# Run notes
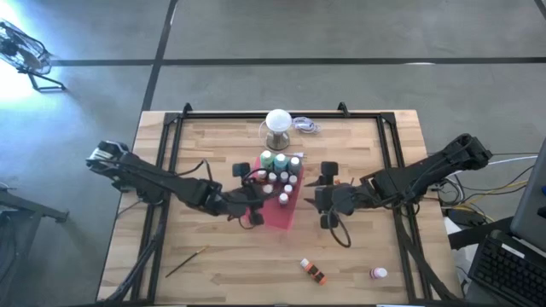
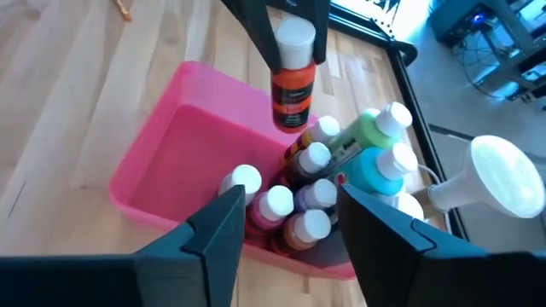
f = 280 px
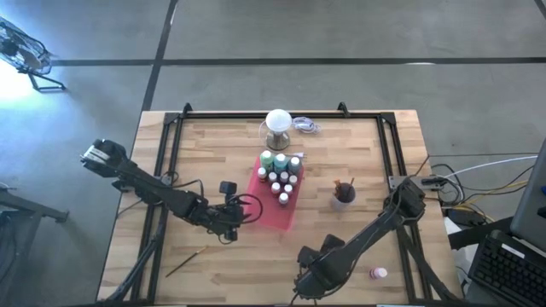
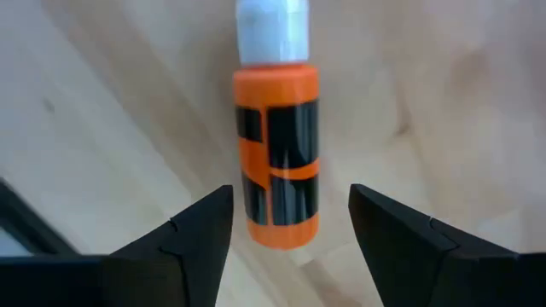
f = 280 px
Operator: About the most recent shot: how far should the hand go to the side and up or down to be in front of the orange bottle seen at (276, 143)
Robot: 0.4 inches to the left and 1.1 inches up, roughly.
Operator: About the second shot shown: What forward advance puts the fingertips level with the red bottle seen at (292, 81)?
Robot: The red bottle seen at (292, 81) is 3.6 inches ahead.
